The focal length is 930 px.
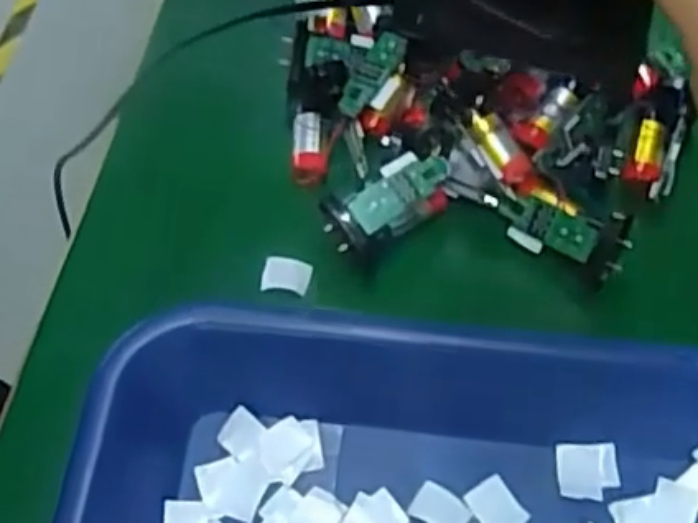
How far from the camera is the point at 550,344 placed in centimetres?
32.4

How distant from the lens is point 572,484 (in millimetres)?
328

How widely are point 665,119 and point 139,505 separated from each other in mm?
261

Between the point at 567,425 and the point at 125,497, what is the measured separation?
0.158 meters

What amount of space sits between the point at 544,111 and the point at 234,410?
0.566ft

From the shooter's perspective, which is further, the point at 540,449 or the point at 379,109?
the point at 379,109

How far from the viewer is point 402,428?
342mm

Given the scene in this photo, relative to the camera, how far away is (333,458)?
13.20 inches

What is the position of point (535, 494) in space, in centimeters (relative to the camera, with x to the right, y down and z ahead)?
(6.5, 8.2, 32.7)

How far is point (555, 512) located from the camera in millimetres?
324

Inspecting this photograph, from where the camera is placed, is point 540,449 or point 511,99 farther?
point 511,99

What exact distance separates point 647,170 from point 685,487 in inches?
5.16

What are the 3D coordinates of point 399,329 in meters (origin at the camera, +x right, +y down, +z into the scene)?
(0.018, 0.024, 0.329)

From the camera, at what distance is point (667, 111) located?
39.2 cm

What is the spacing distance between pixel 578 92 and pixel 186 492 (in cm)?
21.7

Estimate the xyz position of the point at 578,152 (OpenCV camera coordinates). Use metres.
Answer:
(0.094, -0.045, 0.382)

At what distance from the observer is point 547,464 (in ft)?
1.090

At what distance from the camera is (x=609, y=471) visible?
1.085 feet

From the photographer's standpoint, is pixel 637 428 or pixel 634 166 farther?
pixel 634 166

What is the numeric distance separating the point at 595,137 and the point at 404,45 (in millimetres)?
90

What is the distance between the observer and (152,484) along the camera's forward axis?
1.072ft
